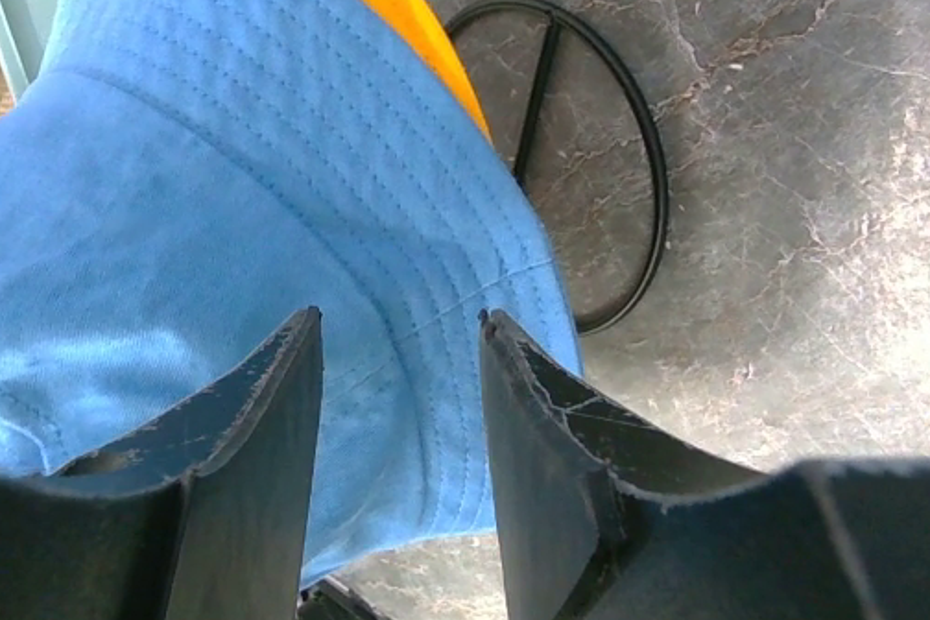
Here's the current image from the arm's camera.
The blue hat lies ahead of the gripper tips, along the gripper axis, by 5 centimetres.
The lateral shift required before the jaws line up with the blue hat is 4 centimetres to the left.
